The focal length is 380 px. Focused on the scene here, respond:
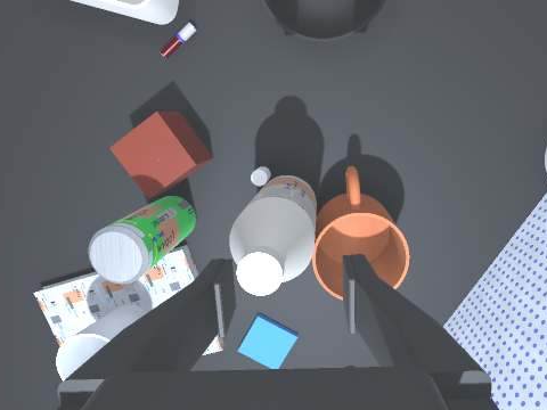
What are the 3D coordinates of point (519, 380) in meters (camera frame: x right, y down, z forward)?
(0.427, 0.306, 0.640)

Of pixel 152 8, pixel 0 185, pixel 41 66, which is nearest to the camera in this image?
pixel 152 8

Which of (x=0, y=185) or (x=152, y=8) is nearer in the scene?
(x=152, y=8)

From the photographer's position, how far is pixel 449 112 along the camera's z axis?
39.7 cm

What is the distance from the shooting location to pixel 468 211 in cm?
41.8

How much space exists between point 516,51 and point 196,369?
0.53 m

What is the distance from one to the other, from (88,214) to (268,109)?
252mm

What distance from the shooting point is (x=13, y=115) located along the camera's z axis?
45.9 cm

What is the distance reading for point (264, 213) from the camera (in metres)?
0.29

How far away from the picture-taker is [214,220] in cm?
45.8

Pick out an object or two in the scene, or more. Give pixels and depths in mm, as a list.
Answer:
- battery [178,40]: 407 mm
- can [140,239]: 331 mm
- tile [268,342]: 478 mm
- cap [260,175]: 412 mm
- cube [161,153]: 382 mm
- mug [357,238]: 437 mm

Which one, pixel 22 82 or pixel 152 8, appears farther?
pixel 22 82

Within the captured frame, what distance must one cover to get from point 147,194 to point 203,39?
0.17 metres

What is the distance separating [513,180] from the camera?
40.5cm

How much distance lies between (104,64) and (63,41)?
0.163ft

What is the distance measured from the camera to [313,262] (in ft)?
1.17

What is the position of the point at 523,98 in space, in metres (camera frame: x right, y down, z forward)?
(0.261, -0.111, 0.385)

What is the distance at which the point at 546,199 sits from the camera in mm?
821
